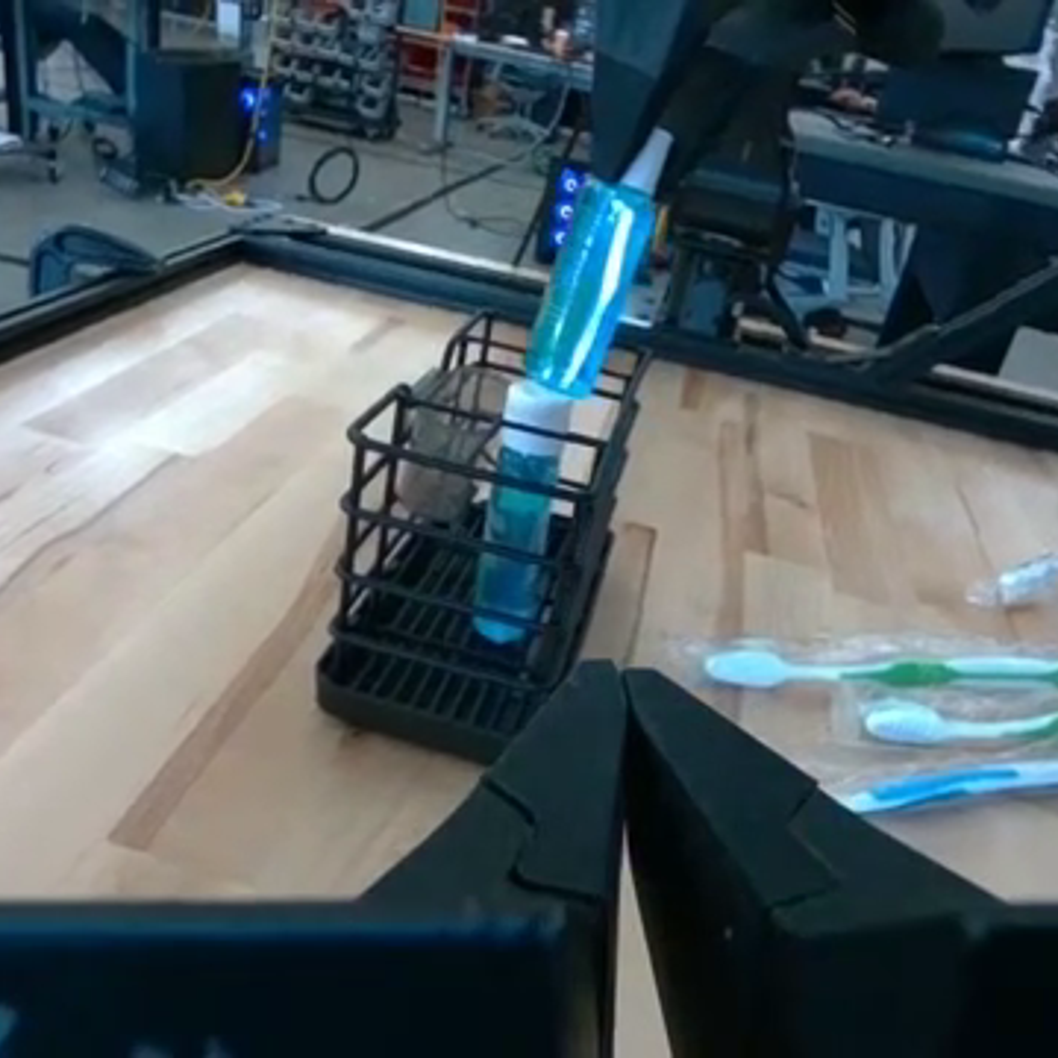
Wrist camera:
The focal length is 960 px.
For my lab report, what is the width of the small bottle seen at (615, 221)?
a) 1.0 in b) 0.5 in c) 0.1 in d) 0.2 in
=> a
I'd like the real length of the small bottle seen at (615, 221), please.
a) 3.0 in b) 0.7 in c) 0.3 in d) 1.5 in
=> a
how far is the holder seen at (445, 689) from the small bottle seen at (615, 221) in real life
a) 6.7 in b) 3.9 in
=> a
